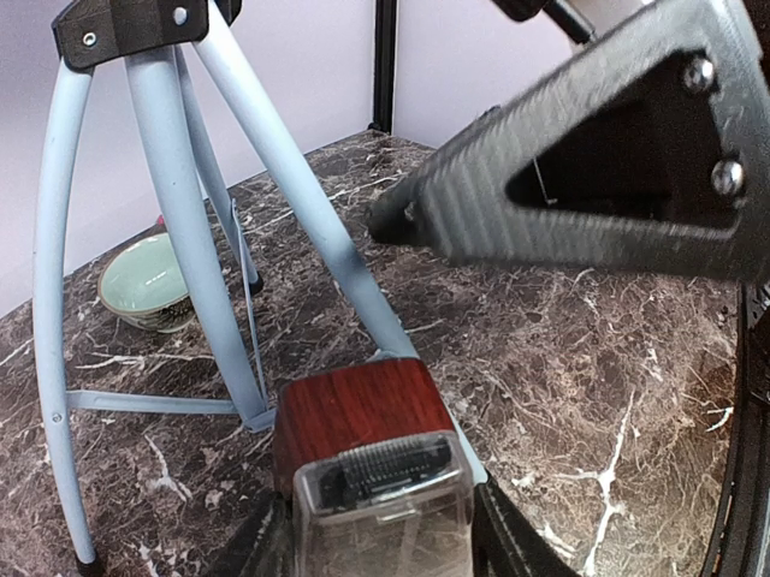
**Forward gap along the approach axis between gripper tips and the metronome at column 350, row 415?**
0.6 cm.

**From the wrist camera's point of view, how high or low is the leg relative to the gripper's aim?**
5.6 cm up.

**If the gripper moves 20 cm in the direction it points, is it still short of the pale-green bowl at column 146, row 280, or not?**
Yep.

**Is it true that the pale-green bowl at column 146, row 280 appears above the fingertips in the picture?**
Yep.

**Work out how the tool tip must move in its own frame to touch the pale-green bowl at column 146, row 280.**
23.3 cm left, then 5.5 cm down, then 27.9 cm forward.

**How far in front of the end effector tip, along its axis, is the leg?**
8.4 cm.

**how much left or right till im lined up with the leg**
2.7 cm left.

